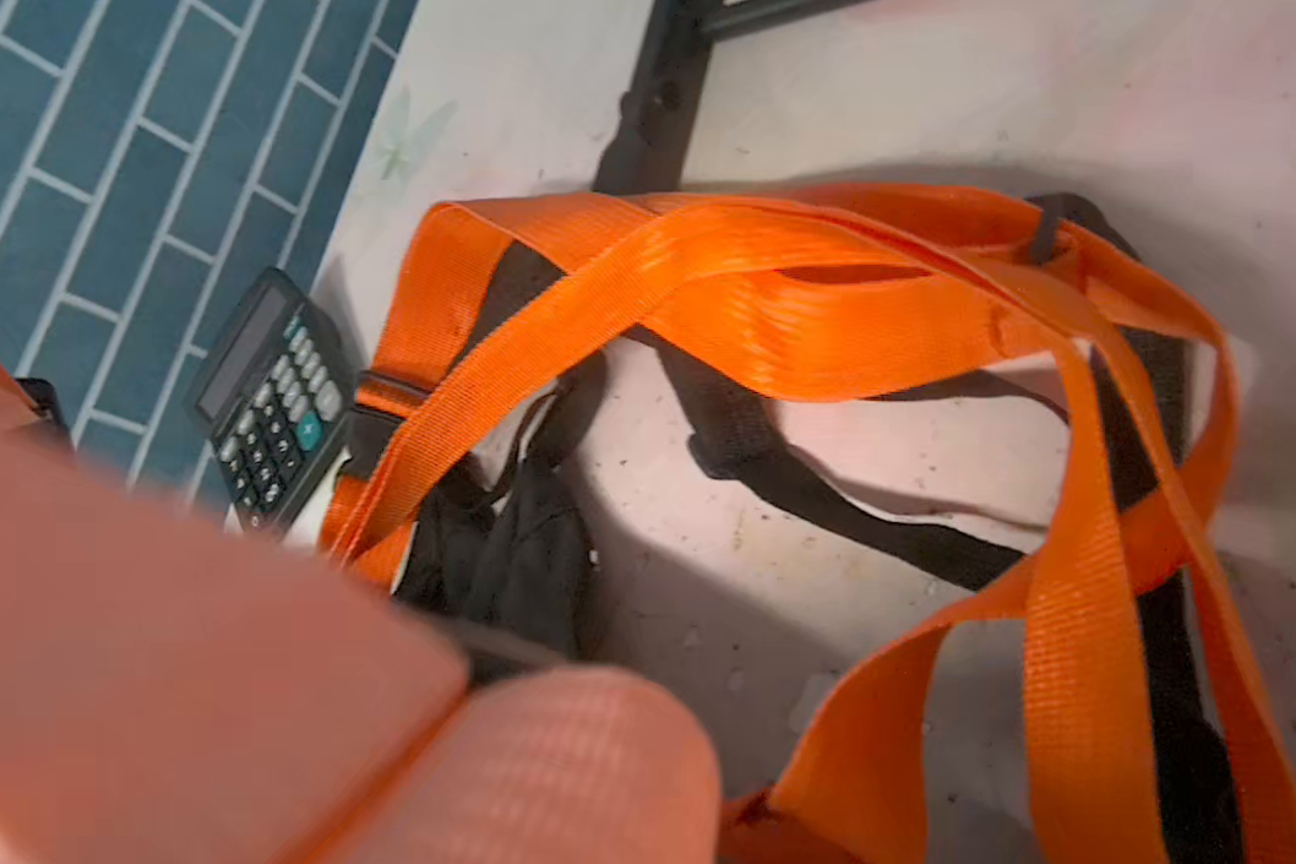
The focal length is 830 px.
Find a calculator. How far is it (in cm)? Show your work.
Pixel: (272, 397)
Edges: (228, 487), (324, 314)
Size in the image = sqrt((324 - 228)**2 + (487 - 314)**2) = 198 px
Real size ~ 12.0 cm
Depth = focal length * real size / size in the image = 830 * 12.0 / 198 = 50.3 cm
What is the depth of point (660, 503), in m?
0.308
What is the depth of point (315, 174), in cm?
65.5
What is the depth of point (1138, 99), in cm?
23.8
